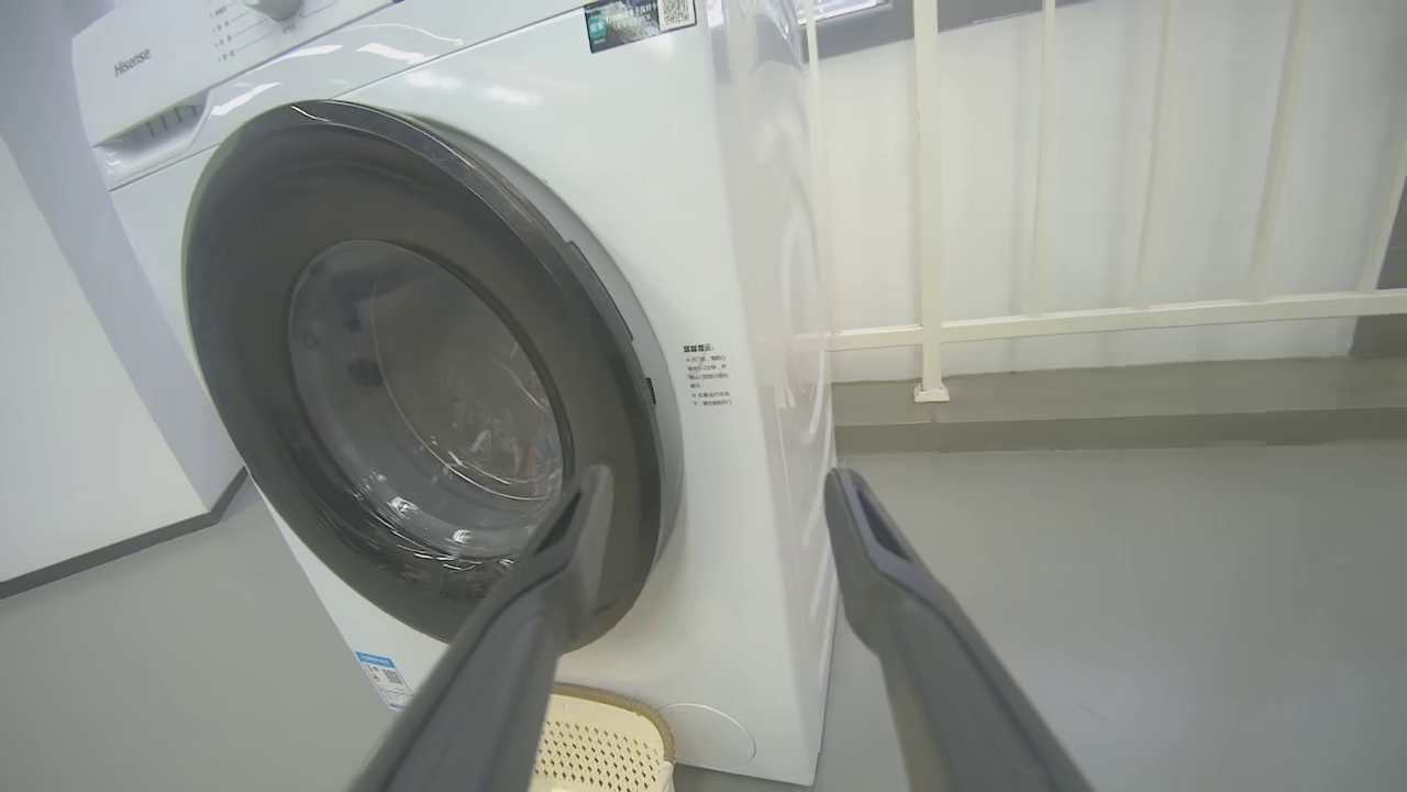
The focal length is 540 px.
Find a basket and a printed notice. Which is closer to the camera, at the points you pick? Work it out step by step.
Basket: at (608, 740), depth ≈ 53.8 cm
Printed notice: at (706, 361), depth ≈ 36.4 cm
Comparison: 36.4 < 53.8
Answer: printed notice
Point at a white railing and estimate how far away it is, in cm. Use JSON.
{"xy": [1258, 306], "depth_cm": 89.8}
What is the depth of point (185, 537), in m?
1.37
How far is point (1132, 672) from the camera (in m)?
0.58
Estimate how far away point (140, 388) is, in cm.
129.1
